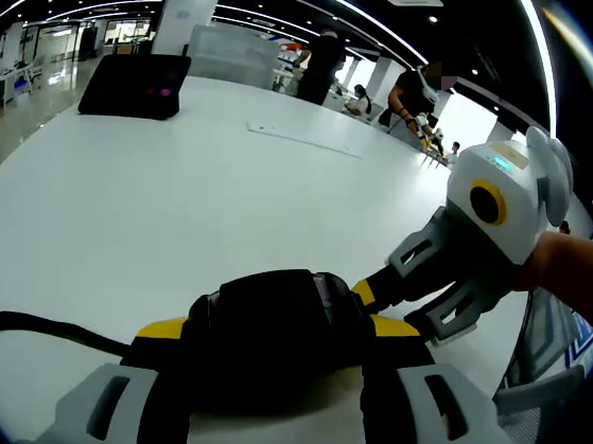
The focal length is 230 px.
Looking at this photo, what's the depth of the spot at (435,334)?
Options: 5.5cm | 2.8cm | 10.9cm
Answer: 10.9cm
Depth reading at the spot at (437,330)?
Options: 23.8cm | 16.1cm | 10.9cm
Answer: 10.9cm
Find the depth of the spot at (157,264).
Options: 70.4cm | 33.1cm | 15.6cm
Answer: 15.6cm
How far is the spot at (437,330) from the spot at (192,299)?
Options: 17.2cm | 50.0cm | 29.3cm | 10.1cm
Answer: 17.2cm
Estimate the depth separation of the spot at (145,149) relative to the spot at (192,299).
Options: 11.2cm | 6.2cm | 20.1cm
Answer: 11.2cm
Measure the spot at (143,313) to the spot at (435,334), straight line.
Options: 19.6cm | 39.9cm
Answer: 19.6cm
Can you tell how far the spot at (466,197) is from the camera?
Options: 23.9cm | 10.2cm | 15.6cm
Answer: 10.2cm
